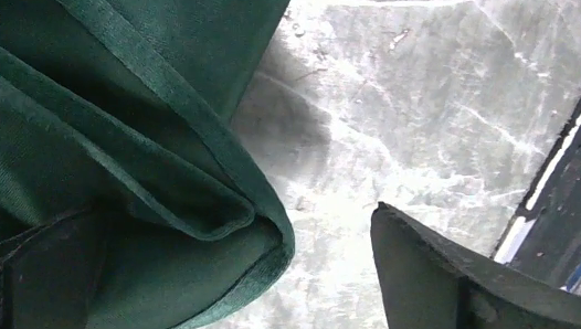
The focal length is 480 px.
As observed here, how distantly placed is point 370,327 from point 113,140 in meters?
0.171

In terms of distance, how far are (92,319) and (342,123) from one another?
0.331 ft

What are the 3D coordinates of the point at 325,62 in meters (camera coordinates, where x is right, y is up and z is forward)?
(0.010, 0.031, 0.147)

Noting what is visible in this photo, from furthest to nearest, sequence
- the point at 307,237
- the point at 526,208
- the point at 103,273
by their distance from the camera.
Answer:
the point at 526,208, the point at 307,237, the point at 103,273

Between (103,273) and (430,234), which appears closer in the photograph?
(430,234)

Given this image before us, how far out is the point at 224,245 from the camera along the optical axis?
0.146 meters

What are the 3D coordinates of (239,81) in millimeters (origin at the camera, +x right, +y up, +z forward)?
(-15, 24, 135)

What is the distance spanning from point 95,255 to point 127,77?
0.180ft

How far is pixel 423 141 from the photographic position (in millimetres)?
179

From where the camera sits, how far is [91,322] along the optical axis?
14.1 centimetres

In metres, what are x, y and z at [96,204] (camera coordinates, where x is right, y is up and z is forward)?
(-0.057, -0.012, 0.137)

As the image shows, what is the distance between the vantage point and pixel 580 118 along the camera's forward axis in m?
0.198

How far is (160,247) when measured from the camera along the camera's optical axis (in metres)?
0.144

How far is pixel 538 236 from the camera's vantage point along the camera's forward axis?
237mm

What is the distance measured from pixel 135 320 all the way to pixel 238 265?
0.117ft

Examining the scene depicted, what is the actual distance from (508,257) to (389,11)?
0.153 meters

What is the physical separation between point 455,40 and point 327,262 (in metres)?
0.100

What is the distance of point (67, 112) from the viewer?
0.112m

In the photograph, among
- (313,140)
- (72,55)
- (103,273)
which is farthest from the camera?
(313,140)

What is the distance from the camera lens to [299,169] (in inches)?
6.61

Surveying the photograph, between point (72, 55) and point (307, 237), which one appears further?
point (307, 237)

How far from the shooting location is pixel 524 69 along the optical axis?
0.175 metres

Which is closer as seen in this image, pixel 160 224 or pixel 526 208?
pixel 160 224
